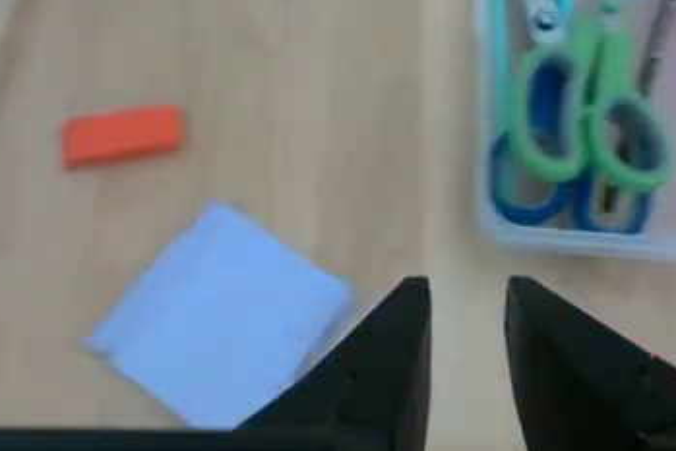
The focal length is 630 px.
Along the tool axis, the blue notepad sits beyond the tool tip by 4.7 inches.
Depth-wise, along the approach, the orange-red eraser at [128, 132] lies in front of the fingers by 6.5 inches.
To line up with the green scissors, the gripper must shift right.
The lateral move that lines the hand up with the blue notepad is 3.2 inches left.
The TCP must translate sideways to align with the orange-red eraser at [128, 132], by 5.1 inches left.
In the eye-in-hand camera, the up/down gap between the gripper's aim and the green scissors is 0.6 inches up.
